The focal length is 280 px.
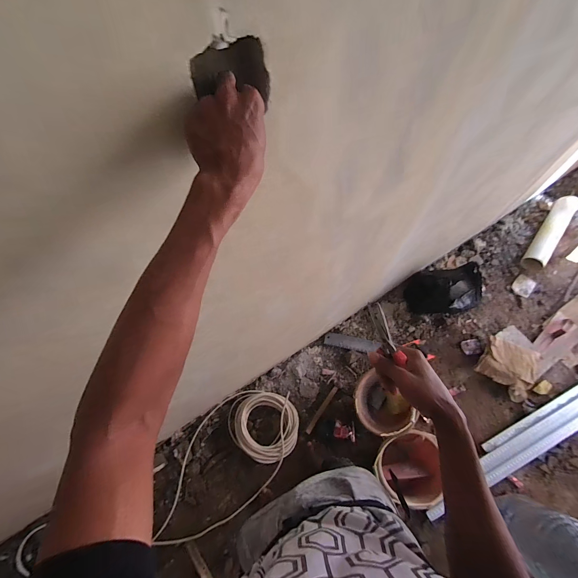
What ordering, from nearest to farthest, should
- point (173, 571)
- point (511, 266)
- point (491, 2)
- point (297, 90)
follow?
point (297, 90)
point (491, 2)
point (173, 571)
point (511, 266)

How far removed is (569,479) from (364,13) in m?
1.820

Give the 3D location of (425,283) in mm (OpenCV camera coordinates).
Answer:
(702, -30, 1440)

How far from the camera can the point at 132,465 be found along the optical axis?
8.54 inches

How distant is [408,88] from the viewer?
0.432 metres

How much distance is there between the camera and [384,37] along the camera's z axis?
34.6cm

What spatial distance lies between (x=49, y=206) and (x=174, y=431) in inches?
52.66

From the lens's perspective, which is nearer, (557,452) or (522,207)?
(557,452)

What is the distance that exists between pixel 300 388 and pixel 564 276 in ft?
5.468

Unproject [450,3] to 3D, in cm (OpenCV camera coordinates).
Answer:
(20.5, -36.2, 35.3)

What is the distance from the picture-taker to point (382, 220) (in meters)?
0.783

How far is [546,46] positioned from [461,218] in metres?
0.749

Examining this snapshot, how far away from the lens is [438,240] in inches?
51.94

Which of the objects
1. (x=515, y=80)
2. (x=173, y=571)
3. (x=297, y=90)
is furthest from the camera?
(x=173, y=571)

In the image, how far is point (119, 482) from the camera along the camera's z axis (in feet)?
0.668

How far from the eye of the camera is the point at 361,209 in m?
0.665

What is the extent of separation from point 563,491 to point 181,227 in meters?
1.803

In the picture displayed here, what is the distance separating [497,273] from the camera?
5.519ft

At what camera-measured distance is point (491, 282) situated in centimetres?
167.7

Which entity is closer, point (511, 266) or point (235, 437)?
point (235, 437)

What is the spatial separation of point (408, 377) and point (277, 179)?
0.357 m

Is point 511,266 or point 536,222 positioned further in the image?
point 536,222

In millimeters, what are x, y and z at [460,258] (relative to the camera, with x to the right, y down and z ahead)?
(1088, -196, 1770)
